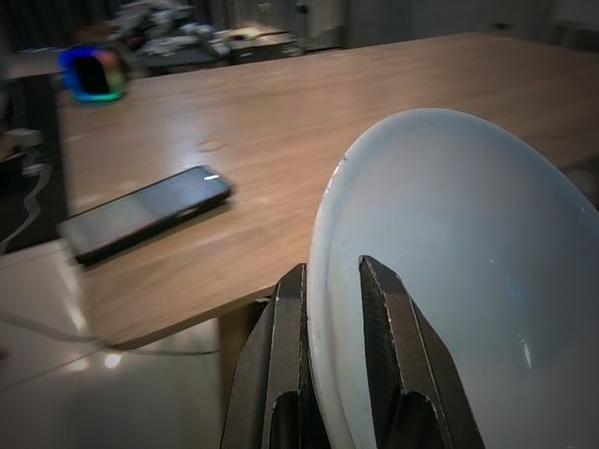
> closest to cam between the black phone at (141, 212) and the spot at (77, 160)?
the black phone at (141, 212)
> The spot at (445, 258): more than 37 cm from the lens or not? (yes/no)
no
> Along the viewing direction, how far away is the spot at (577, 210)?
about 14.7 cm
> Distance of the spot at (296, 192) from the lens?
about 40.1 cm
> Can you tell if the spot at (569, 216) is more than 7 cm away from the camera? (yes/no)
yes
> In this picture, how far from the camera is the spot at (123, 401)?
about 89.8 cm
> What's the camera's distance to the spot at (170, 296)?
about 26.6 cm
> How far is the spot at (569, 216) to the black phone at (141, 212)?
about 30.8 cm
